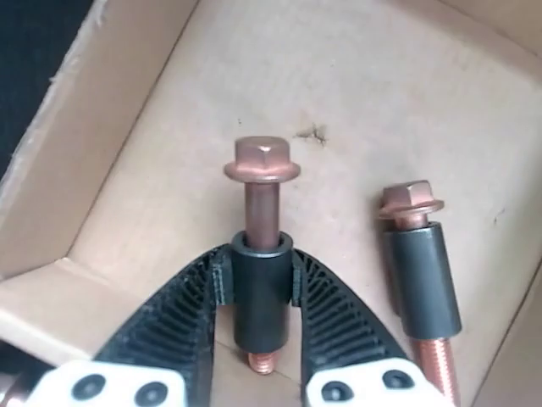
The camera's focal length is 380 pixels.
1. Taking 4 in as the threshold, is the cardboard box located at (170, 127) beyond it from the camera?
yes
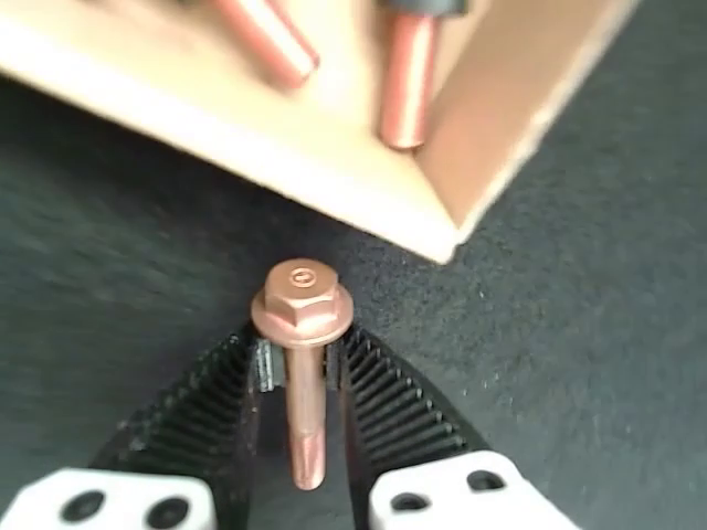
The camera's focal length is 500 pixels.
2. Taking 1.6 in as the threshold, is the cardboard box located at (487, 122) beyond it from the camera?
yes
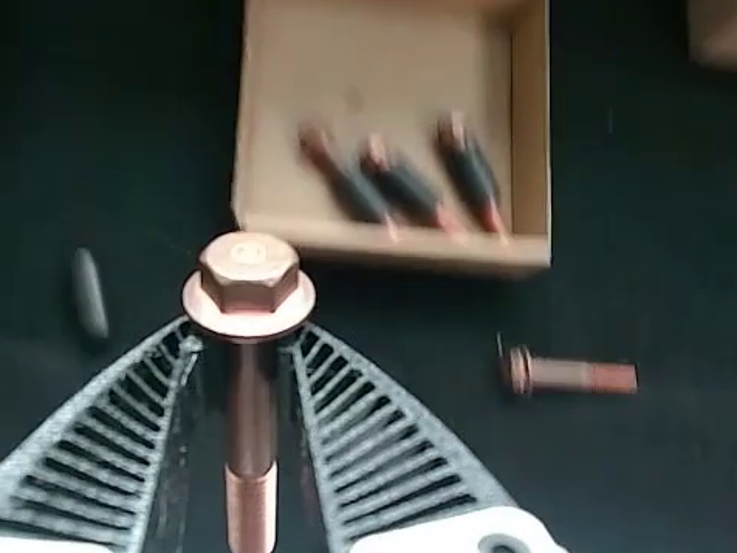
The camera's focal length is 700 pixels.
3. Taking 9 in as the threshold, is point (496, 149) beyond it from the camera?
yes
